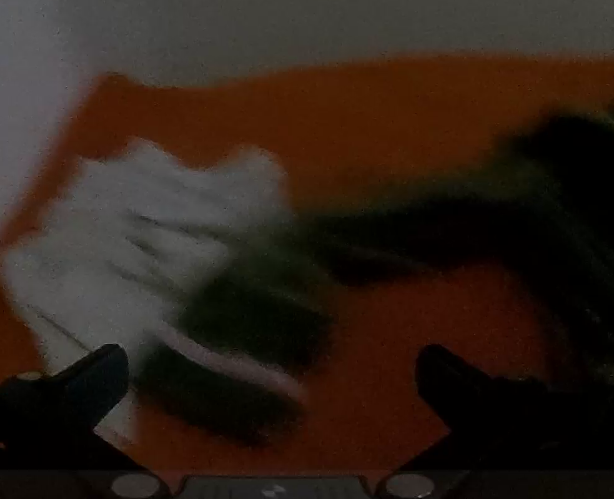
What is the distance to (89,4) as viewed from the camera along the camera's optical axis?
80.4 cm

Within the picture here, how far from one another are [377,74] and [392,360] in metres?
0.577

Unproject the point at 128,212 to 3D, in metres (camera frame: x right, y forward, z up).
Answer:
(-0.201, 0.500, 0.042)

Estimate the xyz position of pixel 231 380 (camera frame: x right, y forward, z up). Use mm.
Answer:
(-59, 357, -104)

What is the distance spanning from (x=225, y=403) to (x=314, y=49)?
829 millimetres

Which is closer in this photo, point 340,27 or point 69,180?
point 69,180

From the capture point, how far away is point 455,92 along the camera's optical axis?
69.6cm

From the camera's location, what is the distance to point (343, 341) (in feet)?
1.289

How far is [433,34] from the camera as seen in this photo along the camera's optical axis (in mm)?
901

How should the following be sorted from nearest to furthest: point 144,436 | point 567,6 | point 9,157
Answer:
point 144,436 < point 9,157 < point 567,6

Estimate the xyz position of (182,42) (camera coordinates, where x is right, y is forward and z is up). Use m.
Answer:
(-0.282, 0.968, 0.475)

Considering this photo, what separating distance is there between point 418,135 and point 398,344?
0.339m

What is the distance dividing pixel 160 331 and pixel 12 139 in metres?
0.452

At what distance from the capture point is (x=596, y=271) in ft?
1.119

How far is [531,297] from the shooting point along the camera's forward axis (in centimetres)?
39.1

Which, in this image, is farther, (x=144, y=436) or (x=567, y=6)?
(x=567, y=6)

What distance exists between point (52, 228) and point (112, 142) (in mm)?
276

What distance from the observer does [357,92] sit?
0.737 meters

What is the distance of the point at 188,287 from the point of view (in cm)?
42.8

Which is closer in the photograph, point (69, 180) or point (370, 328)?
point (370, 328)

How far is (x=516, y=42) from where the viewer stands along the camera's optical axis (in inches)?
34.46

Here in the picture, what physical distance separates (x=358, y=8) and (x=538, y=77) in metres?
0.404

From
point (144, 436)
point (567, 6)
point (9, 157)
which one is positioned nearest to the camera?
point (144, 436)
